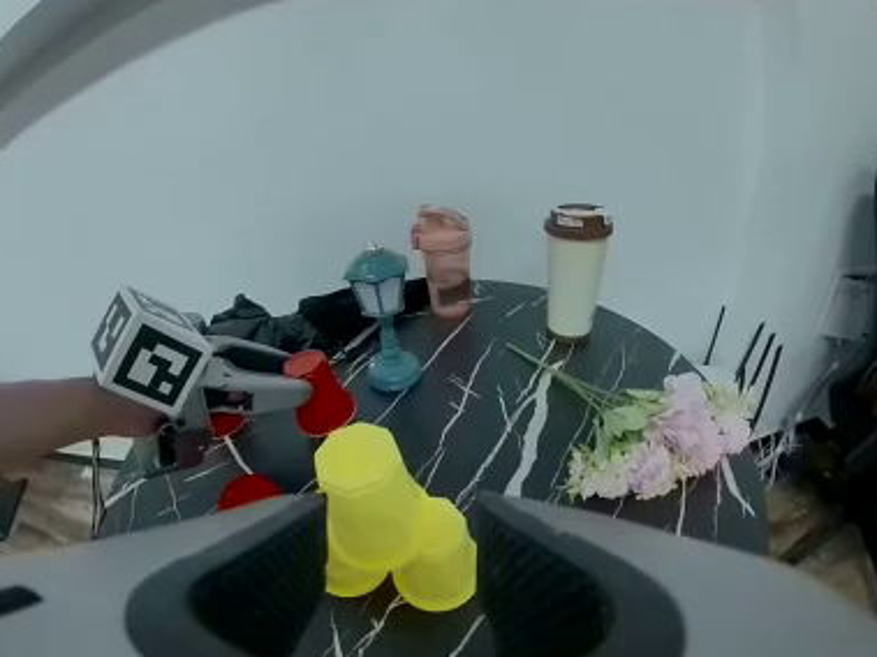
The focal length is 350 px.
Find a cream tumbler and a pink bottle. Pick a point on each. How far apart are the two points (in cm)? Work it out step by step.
Cream tumbler: pixel (579, 232), depth ≈ 39.7 cm
Pink bottle: pixel (440, 232), depth ≈ 54.0 cm
Difference in the image plane ≈ 16.1 cm
Depth difference = 54.0 - 39.7 = 14.3 cm
Total distance = √(difference in the image plane² + depth difference²) = √(16.1² + 14.3²) = 21.5 cm
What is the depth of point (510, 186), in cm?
64.9
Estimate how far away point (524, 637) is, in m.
0.08
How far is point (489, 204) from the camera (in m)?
0.67
